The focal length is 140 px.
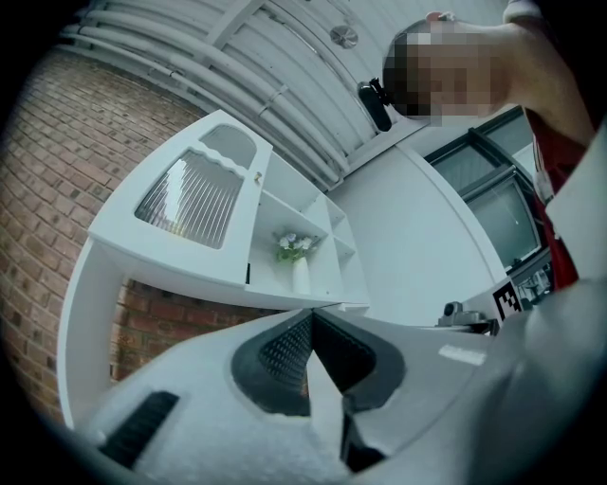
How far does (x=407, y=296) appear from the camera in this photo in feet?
2.64

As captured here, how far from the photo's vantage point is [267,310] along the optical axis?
603 mm

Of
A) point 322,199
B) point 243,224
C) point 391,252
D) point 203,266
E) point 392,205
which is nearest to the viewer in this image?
point 203,266

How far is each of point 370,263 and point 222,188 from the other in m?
1.11

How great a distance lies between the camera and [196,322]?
0.38m

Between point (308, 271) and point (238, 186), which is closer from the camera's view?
point (238, 186)

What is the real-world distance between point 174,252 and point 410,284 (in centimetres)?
115.2

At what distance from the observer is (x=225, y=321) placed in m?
0.45

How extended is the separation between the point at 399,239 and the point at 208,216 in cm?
117.8

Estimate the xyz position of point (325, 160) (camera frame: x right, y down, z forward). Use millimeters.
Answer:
(219, -893, 1457)

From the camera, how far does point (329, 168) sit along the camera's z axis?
136.0 centimetres

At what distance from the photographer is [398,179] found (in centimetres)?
116.6

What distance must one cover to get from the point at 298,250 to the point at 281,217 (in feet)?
0.51

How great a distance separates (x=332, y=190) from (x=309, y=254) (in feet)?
4.33

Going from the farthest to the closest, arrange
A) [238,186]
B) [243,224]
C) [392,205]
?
[392,205] > [238,186] > [243,224]

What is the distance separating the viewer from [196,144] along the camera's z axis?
0.29m

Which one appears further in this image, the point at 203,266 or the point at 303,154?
the point at 303,154

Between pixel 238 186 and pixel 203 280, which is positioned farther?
pixel 238 186

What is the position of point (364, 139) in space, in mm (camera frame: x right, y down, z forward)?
(709, -1229, 1450)

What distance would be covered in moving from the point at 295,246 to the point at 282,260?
83 millimetres

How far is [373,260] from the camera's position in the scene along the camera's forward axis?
1.08m

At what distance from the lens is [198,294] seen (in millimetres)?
323

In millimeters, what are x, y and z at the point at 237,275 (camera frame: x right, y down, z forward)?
(-133, 67, 260)
